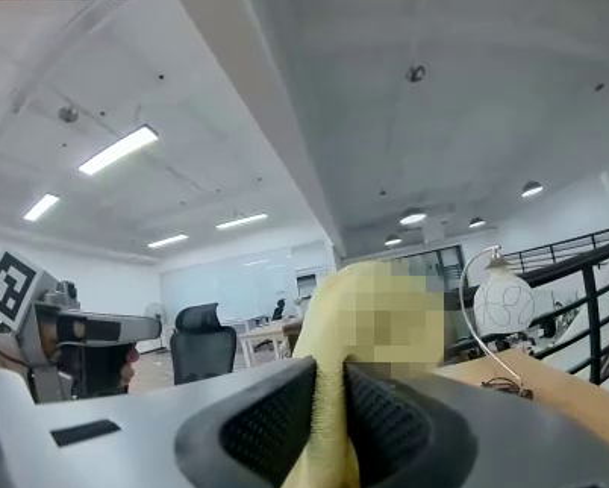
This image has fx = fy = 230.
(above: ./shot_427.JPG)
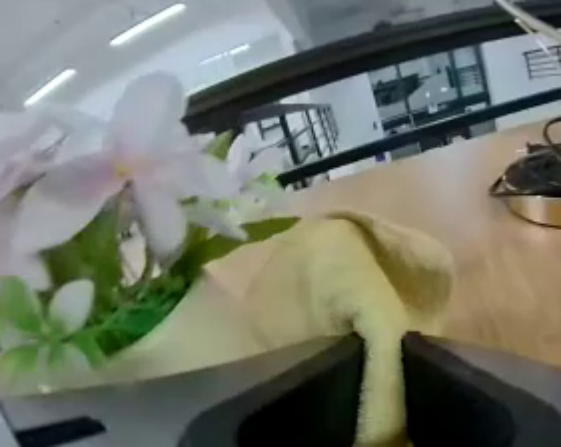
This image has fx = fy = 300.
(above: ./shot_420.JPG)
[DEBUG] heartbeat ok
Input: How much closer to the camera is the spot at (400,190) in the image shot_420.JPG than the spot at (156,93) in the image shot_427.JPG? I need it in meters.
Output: 1.89 m.
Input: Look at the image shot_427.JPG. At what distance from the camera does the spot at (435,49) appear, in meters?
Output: About 1.92 m.
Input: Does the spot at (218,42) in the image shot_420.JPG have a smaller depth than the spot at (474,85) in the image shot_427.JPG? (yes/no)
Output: No.
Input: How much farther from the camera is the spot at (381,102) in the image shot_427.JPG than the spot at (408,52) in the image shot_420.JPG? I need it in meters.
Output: 2.32 m.
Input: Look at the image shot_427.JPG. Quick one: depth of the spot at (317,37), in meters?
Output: About 1.88 m.
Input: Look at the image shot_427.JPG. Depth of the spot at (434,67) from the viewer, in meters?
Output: About 2.18 m.
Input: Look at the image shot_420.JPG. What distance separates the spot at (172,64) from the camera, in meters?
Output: About 4.96 m.
